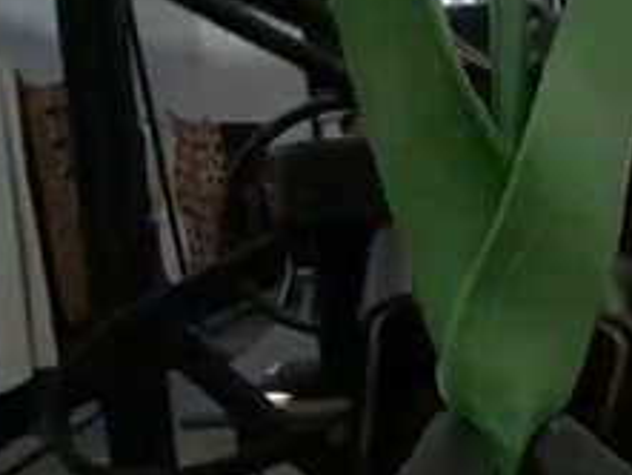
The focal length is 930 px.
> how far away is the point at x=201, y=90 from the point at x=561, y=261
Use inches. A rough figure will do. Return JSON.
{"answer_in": 221}
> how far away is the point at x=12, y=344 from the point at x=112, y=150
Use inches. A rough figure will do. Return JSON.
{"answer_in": 130}
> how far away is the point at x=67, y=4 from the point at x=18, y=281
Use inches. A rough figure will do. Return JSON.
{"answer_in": 131}
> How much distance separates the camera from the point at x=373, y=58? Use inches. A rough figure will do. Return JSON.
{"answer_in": 5}
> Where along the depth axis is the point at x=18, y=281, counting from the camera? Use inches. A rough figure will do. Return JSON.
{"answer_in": 148}
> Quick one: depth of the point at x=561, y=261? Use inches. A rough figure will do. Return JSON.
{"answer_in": 4}
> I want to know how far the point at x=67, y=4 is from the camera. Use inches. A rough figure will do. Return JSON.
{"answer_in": 24}
